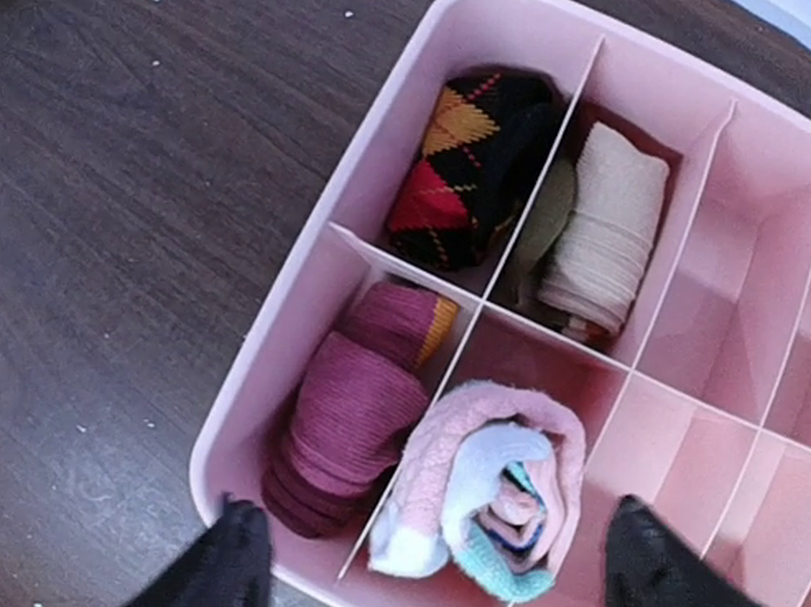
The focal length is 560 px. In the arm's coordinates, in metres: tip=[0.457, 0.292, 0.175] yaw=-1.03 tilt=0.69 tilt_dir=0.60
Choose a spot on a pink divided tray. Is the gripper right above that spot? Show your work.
Pink divided tray: at (764, 400)
Going straight down, the gripper lands at: (446, 479)
Offset right in the image ~ 0.126 m
Offset up in the image ~ 0.011 m
Image right, in the arm's axes = (cos(yaw), sin(yaw)) = (cos(-1.03), sin(-1.03)) = (0.515, -0.857)
Image up, in the arm's axes = (-sin(yaw), cos(yaw)) = (0.857, 0.515)
Move = offset right * image right + offset up * image up = 0.126 * (0.515, -0.857) + 0.011 * (0.857, 0.515) = (0.074, -0.102) m
Goal = tip + move = (0.457, 0.292) + (0.074, -0.102) = (0.531, 0.190) m
Distance to move = sqrt(0.074**2 + (-0.102)**2) = 0.126 m
Lined up (within 0.02 m)? 0.126 >= 0.02, so no
